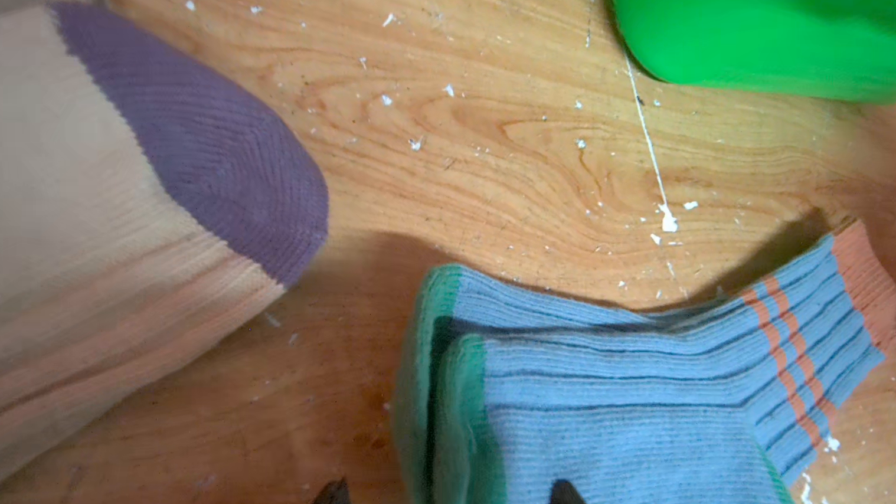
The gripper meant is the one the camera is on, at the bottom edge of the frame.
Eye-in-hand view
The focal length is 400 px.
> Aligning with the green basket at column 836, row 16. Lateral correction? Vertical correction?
5.6 inches to the right, then 4.0 inches up
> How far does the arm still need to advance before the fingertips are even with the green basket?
approx. 4.1 inches
